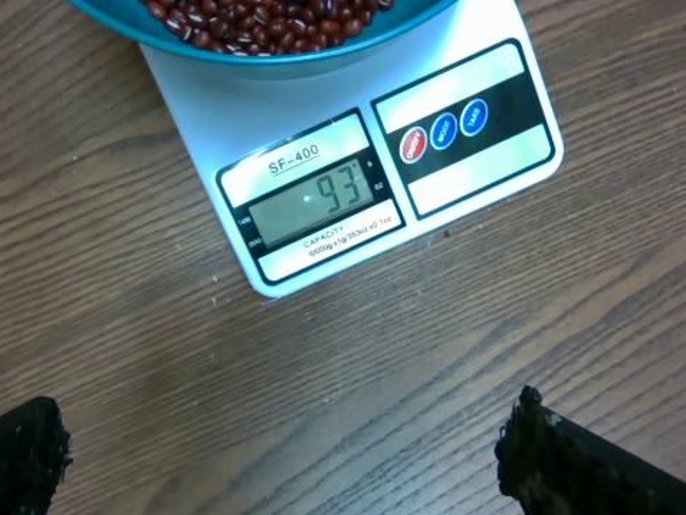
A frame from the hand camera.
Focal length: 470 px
* **Hand cam up/down from the tool axis for the scale at column 465, row 160:** Up
* **lateral correction for the scale at column 465, row 160:** Right
* **depth of the scale at column 465, row 160:** 20 cm
